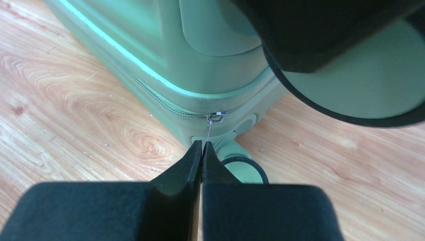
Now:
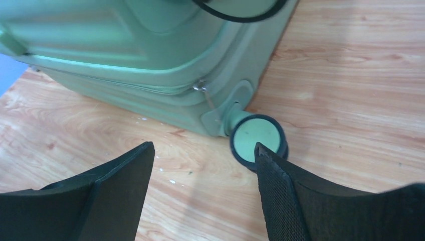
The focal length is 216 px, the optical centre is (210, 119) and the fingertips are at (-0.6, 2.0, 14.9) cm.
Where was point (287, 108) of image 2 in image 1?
[330, 152]
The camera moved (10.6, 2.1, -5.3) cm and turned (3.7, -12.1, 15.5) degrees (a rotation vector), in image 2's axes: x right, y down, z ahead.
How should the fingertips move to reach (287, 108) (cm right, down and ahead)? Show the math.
Same point in image 1: (330, 152)
Lens distortion: small
Corrected for the turn = (330, 152) rotated by (-3.7, 12.1, -15.5) degrees = (407, 127)
Disparity in x = 407 - 287 = 120 px
Pixels from centre = 407 - 210 = 197 px
Depth = (focal length · move right - pixels from centre · move ahead) / disparity = (216 · 10.6 - 197 · (-5.3)) / 120 = (2289.6 - (-1044.1)) / 120 = 3333.7 / 120 = 27.8 cm
Right of the camera = (x - centre x) · depth / focal length = (287 - 210) · 27.8 / 216 = 9.9 cm
Down from the camera = (y - centre y) · depth / focal length = (108 - 119) · 27.8 / 216 = -1.4 cm
Offset = (right, down, depth) - fingertips = (9.9, -1.4, 27.8) - (-0.6, 2.0, 14.9) = (10.5, -3.4, 12.9) cm
Between the fingers? no
